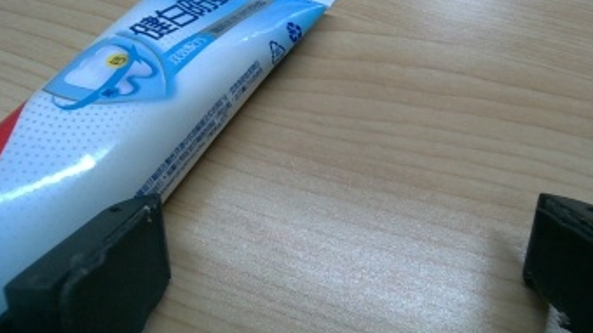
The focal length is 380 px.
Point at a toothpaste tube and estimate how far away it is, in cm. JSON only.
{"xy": [105, 138], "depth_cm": 8.6}
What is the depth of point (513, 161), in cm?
11.4
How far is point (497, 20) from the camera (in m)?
0.141
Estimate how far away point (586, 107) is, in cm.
12.3
